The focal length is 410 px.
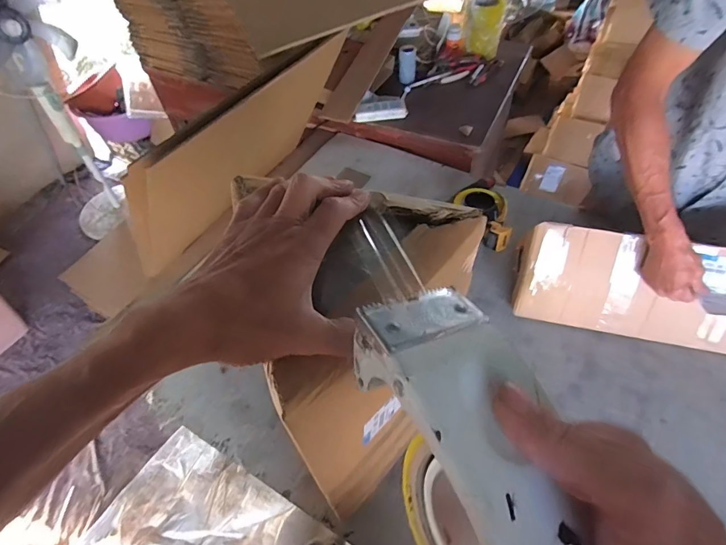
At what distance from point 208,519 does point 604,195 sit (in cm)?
147.8

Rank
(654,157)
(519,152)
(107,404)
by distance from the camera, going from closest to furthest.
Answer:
(107,404), (654,157), (519,152)

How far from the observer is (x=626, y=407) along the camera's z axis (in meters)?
0.78

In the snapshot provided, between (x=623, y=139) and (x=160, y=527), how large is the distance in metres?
1.60

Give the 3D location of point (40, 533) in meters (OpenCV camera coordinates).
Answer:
(-1.017, 0.822, 1.309)

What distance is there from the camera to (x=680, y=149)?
0.77 metres

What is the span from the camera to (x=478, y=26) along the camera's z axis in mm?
1375

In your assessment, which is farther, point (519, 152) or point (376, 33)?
point (519, 152)

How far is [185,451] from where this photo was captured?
4.701 ft

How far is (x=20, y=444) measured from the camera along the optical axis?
8.52 inches

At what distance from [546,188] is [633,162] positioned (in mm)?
1476

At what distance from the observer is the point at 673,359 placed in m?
0.85

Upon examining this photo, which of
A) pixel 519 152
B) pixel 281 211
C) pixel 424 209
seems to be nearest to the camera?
pixel 281 211

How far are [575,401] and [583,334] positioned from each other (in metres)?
0.17

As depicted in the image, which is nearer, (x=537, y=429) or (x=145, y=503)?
(x=537, y=429)

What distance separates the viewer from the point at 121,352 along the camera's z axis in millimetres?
221

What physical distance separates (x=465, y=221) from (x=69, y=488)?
1653 millimetres

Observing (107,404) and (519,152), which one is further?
(519,152)

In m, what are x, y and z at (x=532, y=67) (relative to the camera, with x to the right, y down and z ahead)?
(0.969, -1.168, 2.361)

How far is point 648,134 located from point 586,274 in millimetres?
274

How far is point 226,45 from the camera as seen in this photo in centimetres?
132.6

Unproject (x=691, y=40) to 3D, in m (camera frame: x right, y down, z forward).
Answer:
(0.485, -0.342, 0.612)

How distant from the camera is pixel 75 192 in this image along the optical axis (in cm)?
206.7
